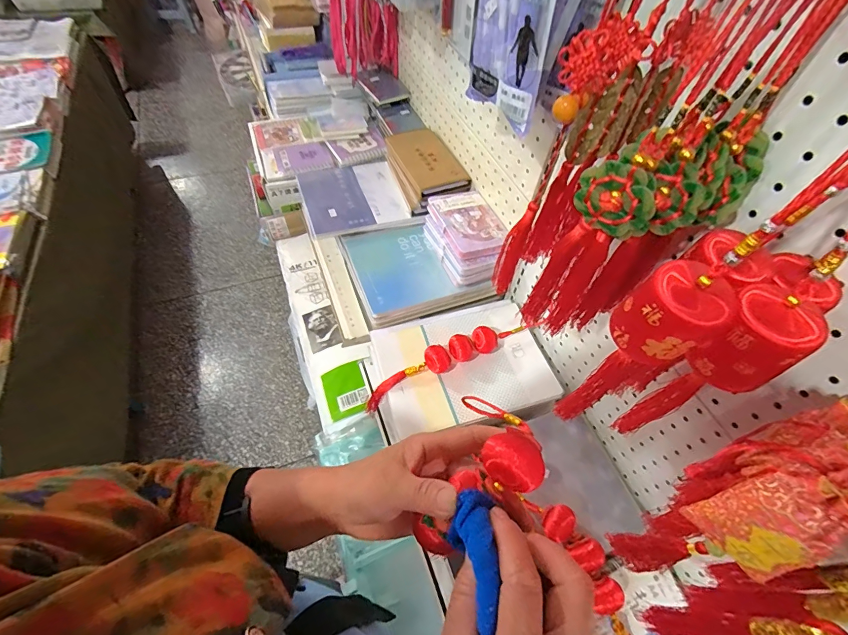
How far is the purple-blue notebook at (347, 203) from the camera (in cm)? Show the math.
Edge pixels: (302, 208), (401, 191)
Physical size ≈ 20.1 cm
Size in the image = √((401 - 302)² + (208 - 191)²) = 100 px
Focal length ≈ 390 px
Depth = focal length · physical size / size in the image = 390 · 20.1 / 100 = 78.4 cm
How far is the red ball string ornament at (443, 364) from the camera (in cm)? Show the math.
Edge pixels: (366, 407), (527, 325)
Physical size ≈ 28.2 cm
Size in the image = √((527 - 366)² + (407 - 325)²) = 181 px
Depth = focal length · physical size / size in the image = 390 · 28.2 / 181 = 60.8 cm
